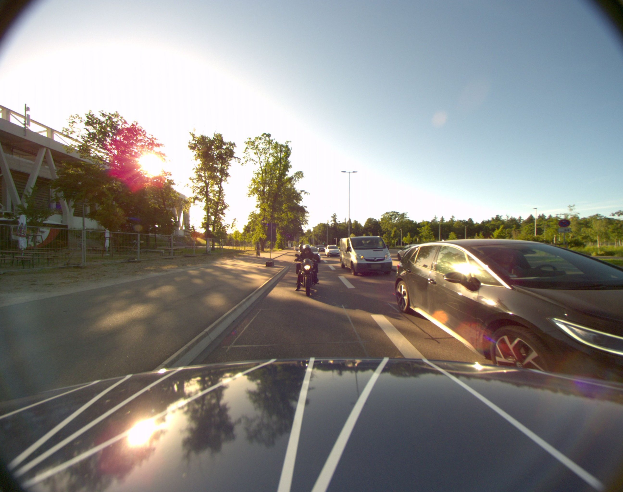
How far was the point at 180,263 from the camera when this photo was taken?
16.2 metres

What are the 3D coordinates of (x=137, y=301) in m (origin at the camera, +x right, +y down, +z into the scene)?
(-4.78, 1.43, 5.95)

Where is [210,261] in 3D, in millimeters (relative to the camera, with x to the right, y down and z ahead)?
(-8706, 1067, 18652)

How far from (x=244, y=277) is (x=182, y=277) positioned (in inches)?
107

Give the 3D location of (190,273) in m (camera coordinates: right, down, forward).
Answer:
(-6.49, 1.31, 11.58)

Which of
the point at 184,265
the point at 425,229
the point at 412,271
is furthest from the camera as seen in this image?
the point at 425,229

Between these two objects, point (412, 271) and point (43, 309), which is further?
point (43, 309)

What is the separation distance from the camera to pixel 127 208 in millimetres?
28801

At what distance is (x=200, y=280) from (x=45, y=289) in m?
4.41

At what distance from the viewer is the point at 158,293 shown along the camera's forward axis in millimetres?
6950

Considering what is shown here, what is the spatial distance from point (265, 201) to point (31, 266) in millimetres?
29914

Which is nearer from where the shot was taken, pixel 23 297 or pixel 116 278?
pixel 23 297

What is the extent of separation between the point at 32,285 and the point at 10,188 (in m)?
57.3

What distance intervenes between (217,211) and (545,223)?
4237cm

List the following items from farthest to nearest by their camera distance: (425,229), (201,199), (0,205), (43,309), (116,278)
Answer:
(0,205), (425,229), (201,199), (116,278), (43,309)

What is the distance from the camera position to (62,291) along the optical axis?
681 centimetres

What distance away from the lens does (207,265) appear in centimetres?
1547

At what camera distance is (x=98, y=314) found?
4.81 m

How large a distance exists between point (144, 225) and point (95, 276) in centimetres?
2727

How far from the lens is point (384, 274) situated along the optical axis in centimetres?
1085

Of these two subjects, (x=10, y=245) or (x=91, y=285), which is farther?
(x=10, y=245)

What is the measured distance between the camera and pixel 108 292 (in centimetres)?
698

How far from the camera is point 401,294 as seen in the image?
4.79m
